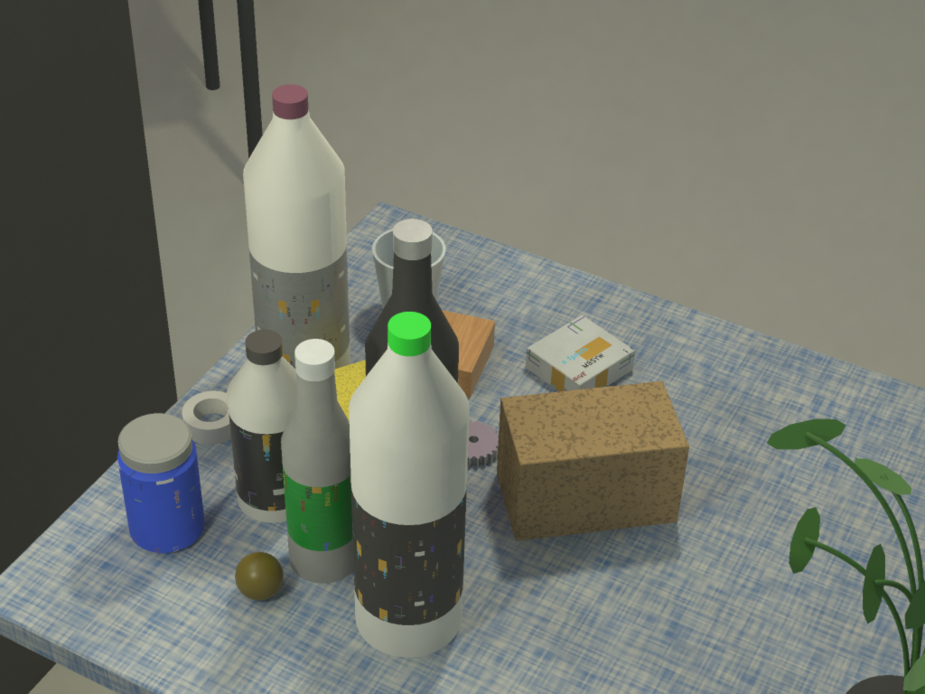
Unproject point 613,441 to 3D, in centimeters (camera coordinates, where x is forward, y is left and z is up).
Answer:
(135.5, -12.7, -7.9)

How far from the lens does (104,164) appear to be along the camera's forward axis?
6.103 feet

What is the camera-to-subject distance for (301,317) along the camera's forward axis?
1452 mm

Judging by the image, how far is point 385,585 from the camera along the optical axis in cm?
124.3

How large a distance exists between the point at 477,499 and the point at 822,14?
7.828 feet

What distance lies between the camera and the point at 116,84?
6.003 feet

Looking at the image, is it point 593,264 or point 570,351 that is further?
point 593,264

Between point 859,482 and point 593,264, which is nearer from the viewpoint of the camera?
point 859,482

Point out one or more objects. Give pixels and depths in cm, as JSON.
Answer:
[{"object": "bottle", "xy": [261, 425], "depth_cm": 132.6}]

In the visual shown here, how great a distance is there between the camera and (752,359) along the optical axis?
1583 millimetres

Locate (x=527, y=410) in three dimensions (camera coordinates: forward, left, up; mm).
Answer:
(1381, -55, -55)

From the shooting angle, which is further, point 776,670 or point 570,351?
point 570,351

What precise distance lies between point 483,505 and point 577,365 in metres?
0.185

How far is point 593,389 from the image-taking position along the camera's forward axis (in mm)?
1403

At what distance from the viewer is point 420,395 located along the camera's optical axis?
113.6 cm

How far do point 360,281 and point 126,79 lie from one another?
410 mm

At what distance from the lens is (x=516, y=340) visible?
1.596m

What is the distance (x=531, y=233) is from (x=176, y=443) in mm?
1634
